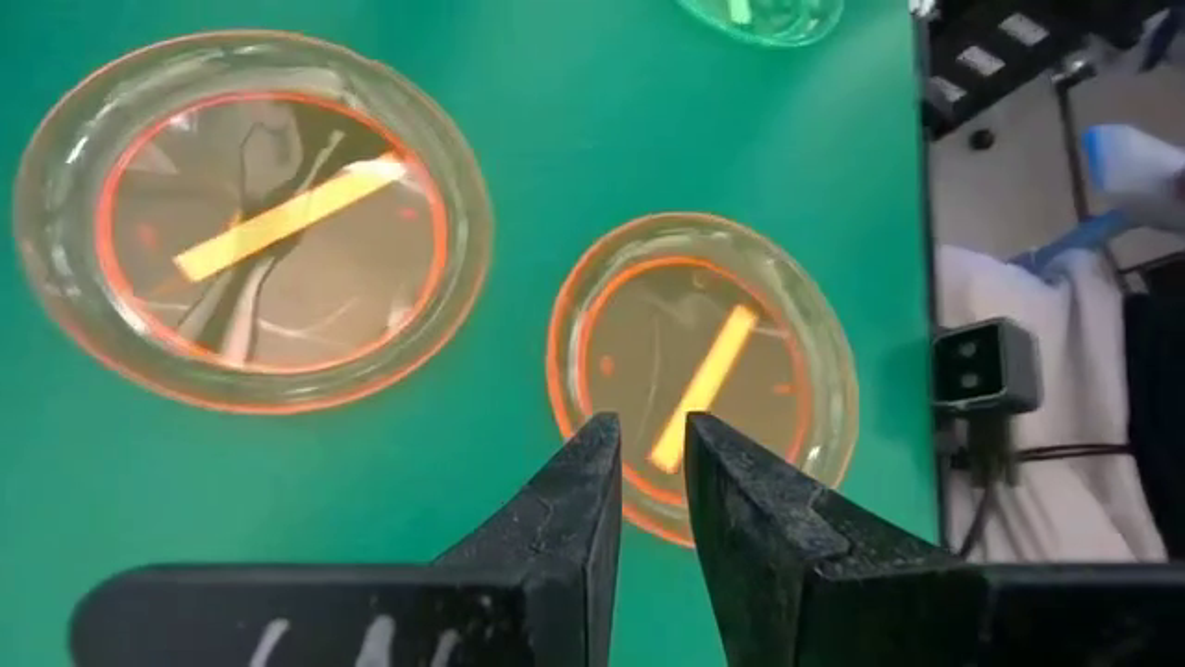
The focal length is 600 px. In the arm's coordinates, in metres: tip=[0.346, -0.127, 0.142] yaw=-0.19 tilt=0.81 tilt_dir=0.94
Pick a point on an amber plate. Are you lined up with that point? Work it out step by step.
Amber plate: at (702, 377)
Where the gripper would land, going straight down: (473, 508)
Gap right in the image ~ 0.103 m
Gap up in the image ~ 0.065 m
Image right, in the arm's axes = (cos(yaw), sin(yaw)) = (cos(-0.19), sin(-0.19)) = (0.982, -0.189)
Image up, in the arm's axes = (-sin(yaw), cos(yaw)) = (0.189, 0.982)
Move = gap right * image right + gap up * image up = 0.103 * (0.982, -0.189) + 0.065 * (0.189, 0.982) = (0.113, 0.044) m
New position = tip + move = (0.346, -0.127) + (0.113, 0.044) = (0.459, -0.083) m
Distance to move = sqrt(0.113**2 + 0.044**2) = 0.121 m
Lined up (within 0.02 m)? 0.121 >= 0.02, so no
